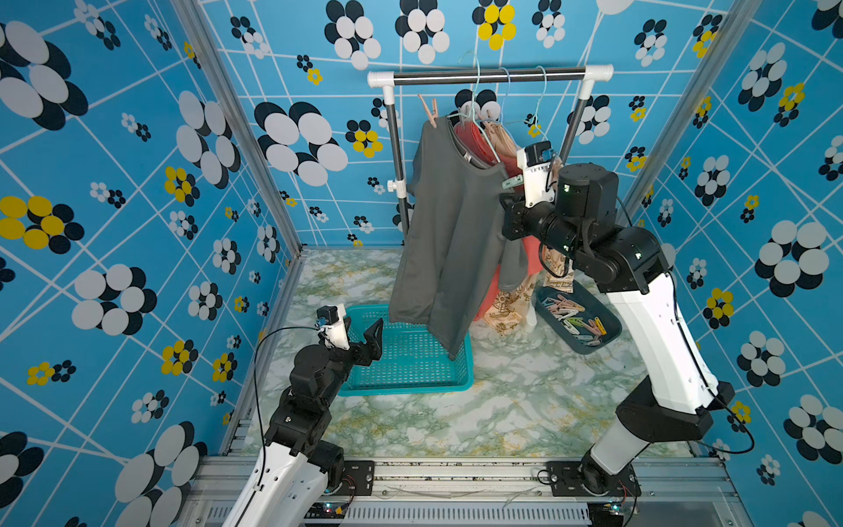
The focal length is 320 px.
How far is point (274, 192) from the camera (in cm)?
105.4
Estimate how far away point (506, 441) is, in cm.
80.8
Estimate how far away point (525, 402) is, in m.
0.869
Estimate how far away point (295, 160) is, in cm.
98.8
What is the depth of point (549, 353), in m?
0.957
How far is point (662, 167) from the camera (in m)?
0.960
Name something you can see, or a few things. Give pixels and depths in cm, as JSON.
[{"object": "dark grey clothespin tray", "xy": [567, 314], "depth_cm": 102.1}, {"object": "pile of coloured clothespins", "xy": [563, 310], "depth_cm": 102.9}]
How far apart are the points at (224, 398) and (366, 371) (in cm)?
37.6
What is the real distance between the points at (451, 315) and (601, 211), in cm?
55.9
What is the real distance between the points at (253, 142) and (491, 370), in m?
0.947
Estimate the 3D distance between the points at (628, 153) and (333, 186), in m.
0.927
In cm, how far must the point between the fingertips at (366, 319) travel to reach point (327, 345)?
10.6
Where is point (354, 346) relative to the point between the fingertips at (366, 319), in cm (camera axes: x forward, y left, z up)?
-10.1, 0.5, -4.0
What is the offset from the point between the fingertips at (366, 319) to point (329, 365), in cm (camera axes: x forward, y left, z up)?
-19.7, 2.2, -4.9
